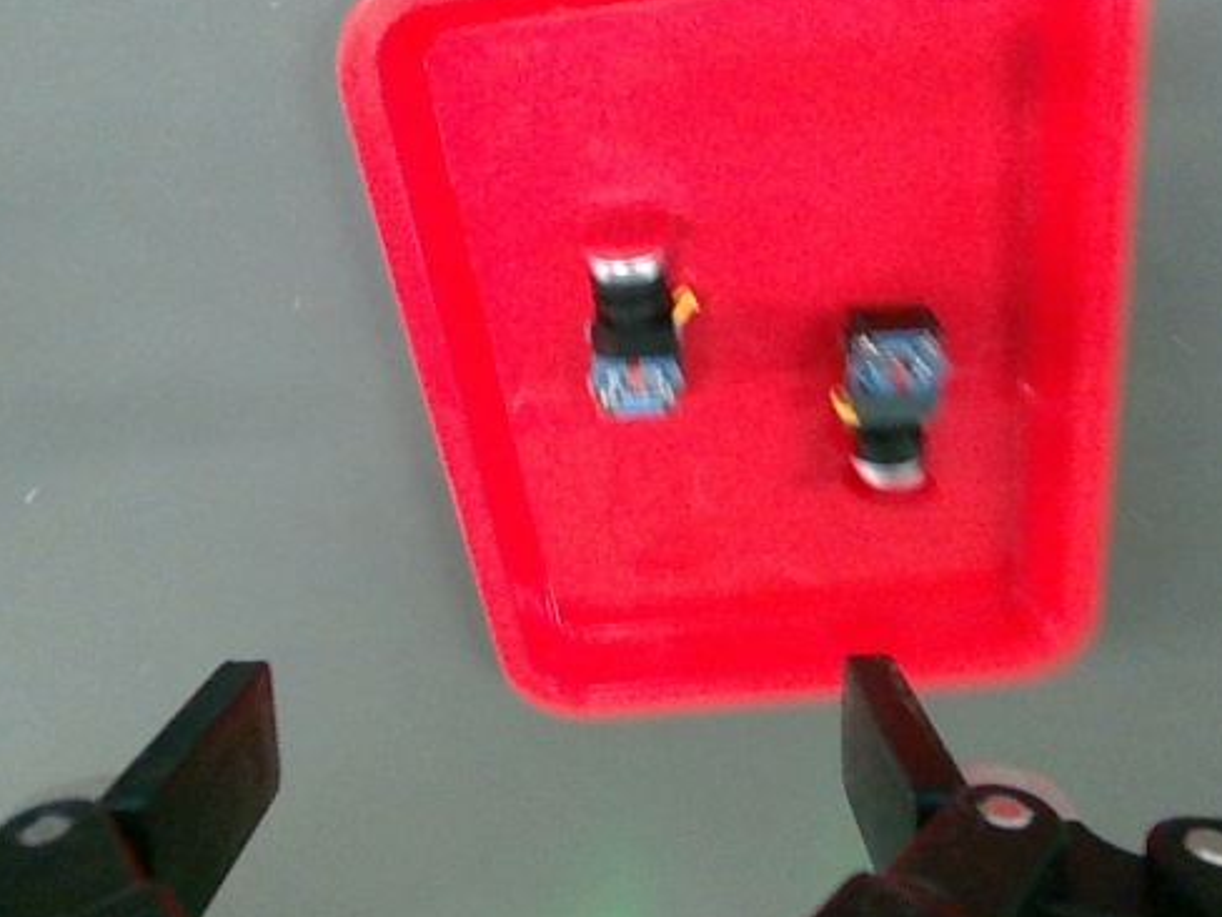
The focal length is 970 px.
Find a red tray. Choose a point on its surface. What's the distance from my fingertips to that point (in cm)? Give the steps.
Where the fingertips would meet: at (562, 721), depth ≈ 16.4 cm
Red tray: at (862, 98), depth ≈ 34.4 cm
Ahead = object depth - fingertip depth = 34.4 - 16.4 = 18.0 cm
Right of the fingertips ≈ 9.5 cm
Down from the fingertips ≈ -15.3 cm
Straight-line distance = sqrt(ahead^2 + right^2 + down^2) = sqrt(18.0^2 + 9.5^2 + (-15.3)^2) = 25.5 cm
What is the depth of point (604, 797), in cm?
51.0
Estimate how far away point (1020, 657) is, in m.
0.431
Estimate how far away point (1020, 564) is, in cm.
43.2
